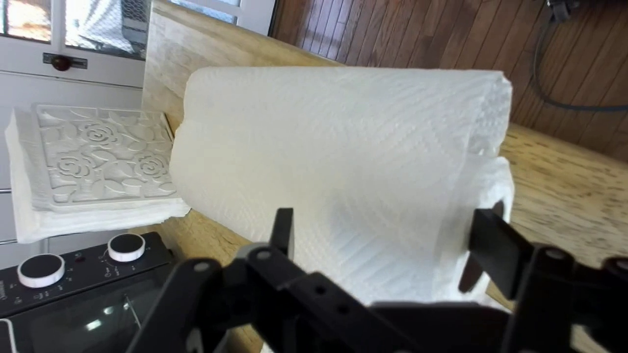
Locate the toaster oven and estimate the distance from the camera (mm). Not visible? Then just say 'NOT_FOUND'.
column 79, row 303, 407 millimetres

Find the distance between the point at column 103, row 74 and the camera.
1575 millimetres

